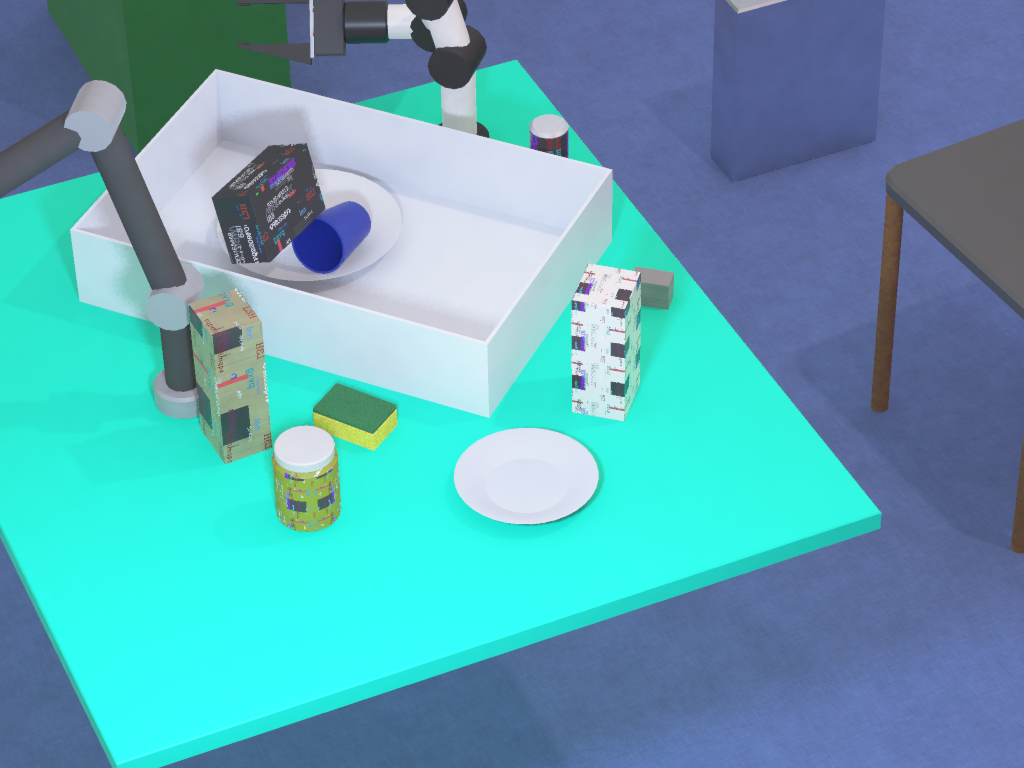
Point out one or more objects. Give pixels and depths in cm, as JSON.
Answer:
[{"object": "box", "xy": [268, 203], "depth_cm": 414.7}, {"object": "cup", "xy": [332, 237], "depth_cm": 434.8}]

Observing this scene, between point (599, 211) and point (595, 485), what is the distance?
0.482m

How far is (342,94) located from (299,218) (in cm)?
165.9

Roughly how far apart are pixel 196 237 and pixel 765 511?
92.9 cm

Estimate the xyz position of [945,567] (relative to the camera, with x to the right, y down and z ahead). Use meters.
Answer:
(0.656, 0.278, 4.869)

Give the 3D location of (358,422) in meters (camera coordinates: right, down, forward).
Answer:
(-0.192, 0.048, 4.031)

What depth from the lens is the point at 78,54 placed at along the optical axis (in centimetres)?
592.3

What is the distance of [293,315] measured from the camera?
13.530 feet

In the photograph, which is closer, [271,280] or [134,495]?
[134,495]

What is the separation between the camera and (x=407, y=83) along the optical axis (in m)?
5.866

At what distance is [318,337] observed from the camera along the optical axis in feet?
13.547

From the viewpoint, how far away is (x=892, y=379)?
17.083 ft

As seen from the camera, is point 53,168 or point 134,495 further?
point 53,168

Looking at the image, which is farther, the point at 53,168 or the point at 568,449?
the point at 53,168

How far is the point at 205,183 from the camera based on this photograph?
447.3cm

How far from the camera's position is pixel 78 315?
4.258 m

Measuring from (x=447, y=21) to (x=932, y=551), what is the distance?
3.848ft

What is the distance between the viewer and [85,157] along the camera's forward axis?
570.7cm
